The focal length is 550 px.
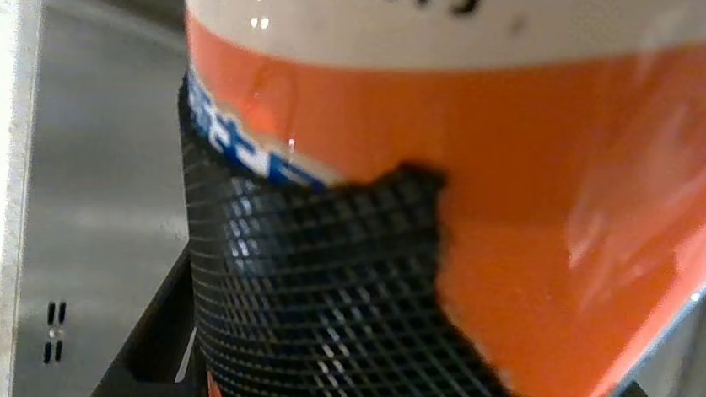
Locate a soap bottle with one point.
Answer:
(518, 148)

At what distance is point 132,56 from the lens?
14.64 inches

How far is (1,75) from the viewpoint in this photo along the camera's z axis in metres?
0.34

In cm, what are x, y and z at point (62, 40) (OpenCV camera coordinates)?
(-18.2, -10.0, 33.6)

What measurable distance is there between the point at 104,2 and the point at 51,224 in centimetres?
14.8

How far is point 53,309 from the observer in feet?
1.20

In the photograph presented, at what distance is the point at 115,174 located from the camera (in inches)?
15.05

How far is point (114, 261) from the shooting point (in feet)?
1.30

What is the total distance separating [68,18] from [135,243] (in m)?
0.16

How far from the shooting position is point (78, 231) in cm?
36.7

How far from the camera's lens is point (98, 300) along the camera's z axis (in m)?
0.39

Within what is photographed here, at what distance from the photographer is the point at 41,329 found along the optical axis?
14.16 inches

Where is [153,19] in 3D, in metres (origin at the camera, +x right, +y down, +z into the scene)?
(-0.135, -0.120, 0.369)

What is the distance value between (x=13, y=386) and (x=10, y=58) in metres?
0.22

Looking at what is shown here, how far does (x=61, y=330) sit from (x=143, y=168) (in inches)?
5.23
